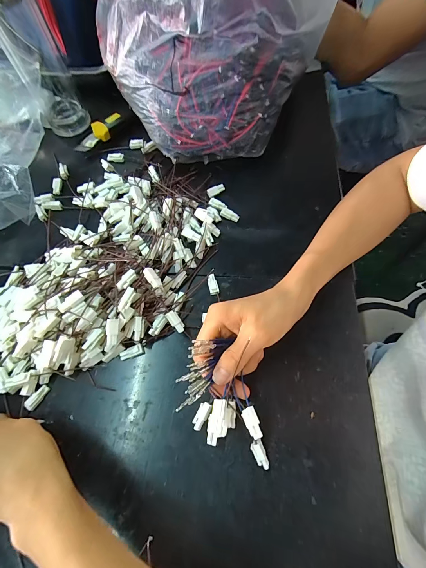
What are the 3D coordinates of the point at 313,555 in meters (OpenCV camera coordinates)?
(0.085, 0.228, 0.233)

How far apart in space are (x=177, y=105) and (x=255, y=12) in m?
0.125

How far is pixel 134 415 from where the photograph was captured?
11.03 inches

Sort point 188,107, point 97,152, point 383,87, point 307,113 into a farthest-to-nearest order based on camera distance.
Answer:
point 383,87 → point 307,113 → point 97,152 → point 188,107

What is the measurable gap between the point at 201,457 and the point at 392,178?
0.353m

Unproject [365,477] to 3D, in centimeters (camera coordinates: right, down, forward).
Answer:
(13.8, 17.5, 25.1)

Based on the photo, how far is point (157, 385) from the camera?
0.953ft

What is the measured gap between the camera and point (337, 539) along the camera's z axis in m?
0.237

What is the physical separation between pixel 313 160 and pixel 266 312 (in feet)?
1.881

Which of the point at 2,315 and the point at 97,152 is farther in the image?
the point at 97,152

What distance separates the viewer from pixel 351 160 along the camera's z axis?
0.747 m

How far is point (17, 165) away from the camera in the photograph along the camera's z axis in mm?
337

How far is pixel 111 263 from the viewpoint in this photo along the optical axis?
0.322 m

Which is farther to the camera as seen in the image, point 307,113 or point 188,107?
point 307,113

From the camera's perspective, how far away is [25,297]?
28.9 cm

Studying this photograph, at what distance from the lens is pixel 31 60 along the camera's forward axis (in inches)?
16.41

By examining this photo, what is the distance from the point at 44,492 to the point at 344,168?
0.933 m

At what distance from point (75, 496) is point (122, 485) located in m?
0.062

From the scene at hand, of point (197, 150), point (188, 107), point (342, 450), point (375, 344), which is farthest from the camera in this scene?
point (375, 344)

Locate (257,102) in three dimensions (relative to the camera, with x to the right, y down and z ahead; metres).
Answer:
(0.057, -0.231, 0.353)

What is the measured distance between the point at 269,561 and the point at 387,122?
84.5 cm

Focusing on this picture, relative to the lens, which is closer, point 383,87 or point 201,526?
point 201,526

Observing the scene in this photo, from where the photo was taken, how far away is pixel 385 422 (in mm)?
340
